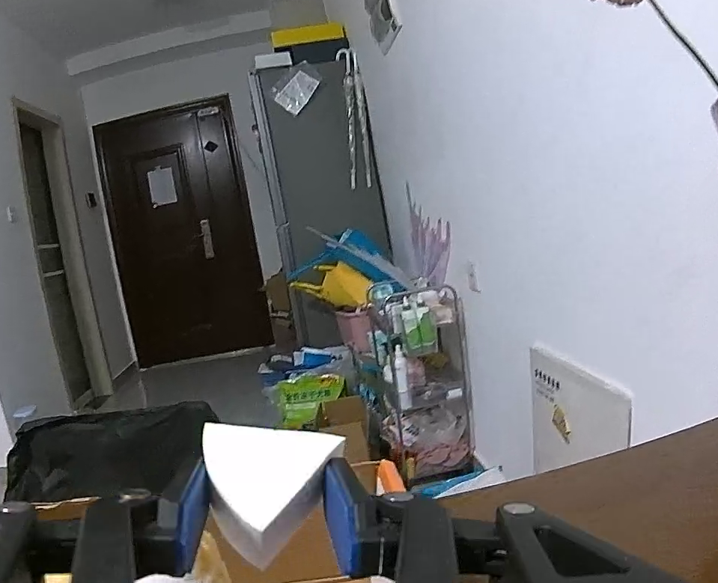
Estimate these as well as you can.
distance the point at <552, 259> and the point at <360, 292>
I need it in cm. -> 129.9 centimetres.
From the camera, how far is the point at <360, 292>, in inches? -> 92.9 inches.
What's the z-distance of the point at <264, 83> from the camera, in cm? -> 266.3 centimetres.
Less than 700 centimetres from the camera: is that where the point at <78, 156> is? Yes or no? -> Yes.
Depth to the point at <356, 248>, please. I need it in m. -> 2.347 metres.
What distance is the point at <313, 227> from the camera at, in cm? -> 275.8 centimetres.
